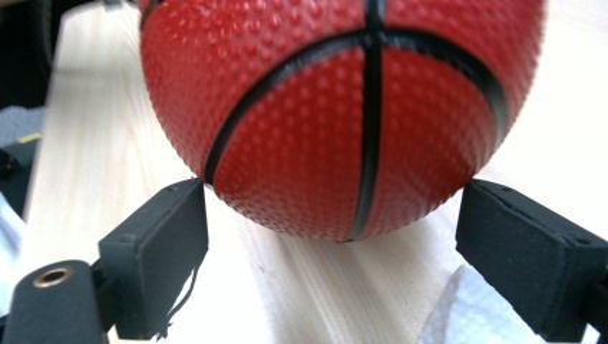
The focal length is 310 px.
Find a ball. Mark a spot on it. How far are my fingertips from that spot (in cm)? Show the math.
Where the fingertips would meet: pixel (328, 190), depth: about 11.2 cm
Ball: pixel (339, 103), depth: about 5.6 cm
Forward = object depth - fingertip depth = 5.6 - 11.2 = -5.6 cm
Right of the fingertips: about -0.2 cm
Down from the fingertips: about -1.9 cm
Distance = sqrt(forward^2 + right^2 + down^2) = sqrt((-5.6)^2 + (-0.2)^2 + (-1.9)^2) = 5.9 cm
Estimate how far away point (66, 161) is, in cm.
21.8
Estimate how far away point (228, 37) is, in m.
0.064
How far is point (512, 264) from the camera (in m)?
0.072
